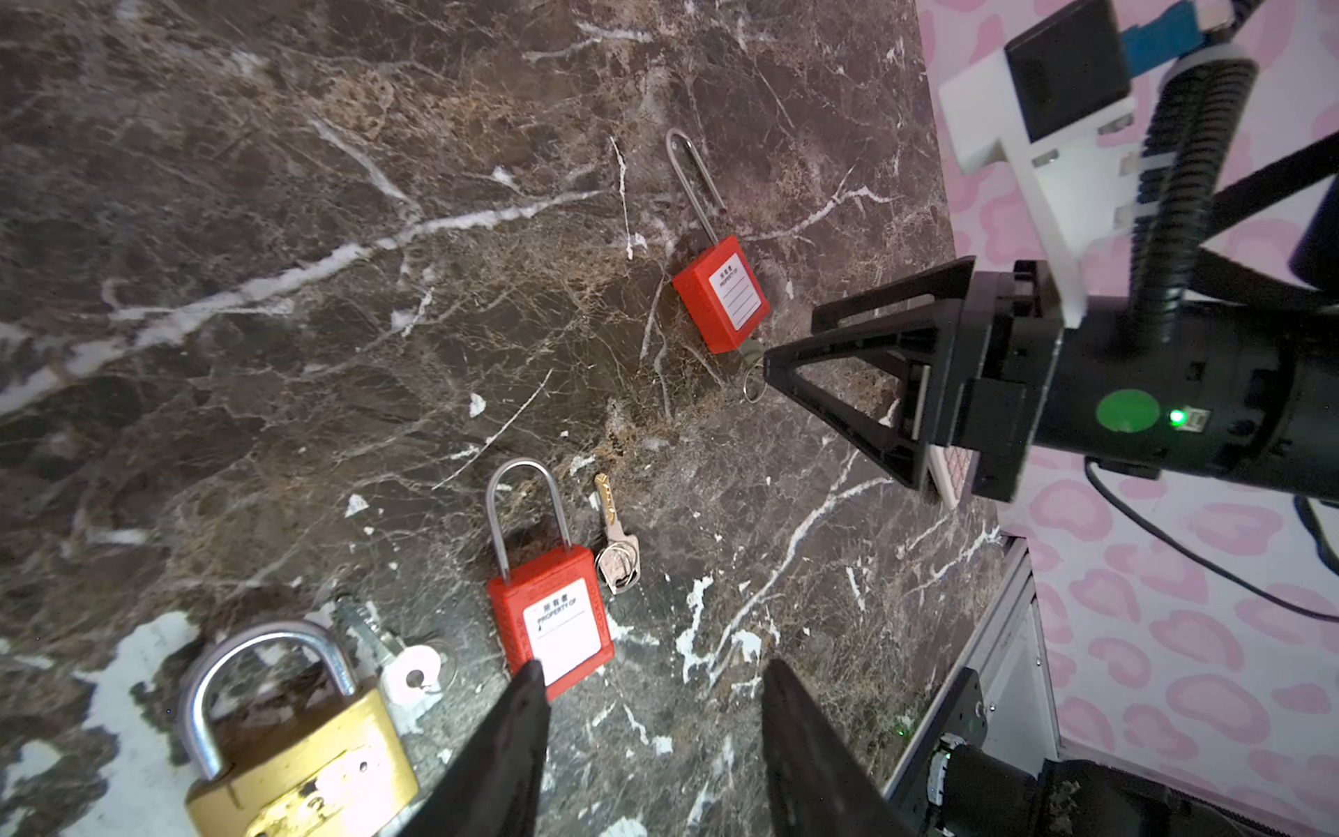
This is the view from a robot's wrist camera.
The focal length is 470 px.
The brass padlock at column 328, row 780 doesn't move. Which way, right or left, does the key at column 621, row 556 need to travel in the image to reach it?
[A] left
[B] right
[A] left
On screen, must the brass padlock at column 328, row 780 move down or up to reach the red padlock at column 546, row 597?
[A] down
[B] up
[B] up
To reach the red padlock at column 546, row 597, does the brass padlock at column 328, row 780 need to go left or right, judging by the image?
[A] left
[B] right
[B] right
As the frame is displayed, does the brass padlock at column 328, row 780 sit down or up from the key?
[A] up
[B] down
[B] down
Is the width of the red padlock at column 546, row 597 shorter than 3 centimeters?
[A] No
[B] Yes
[A] No
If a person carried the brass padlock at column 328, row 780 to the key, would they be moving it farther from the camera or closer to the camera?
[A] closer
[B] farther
[B] farther
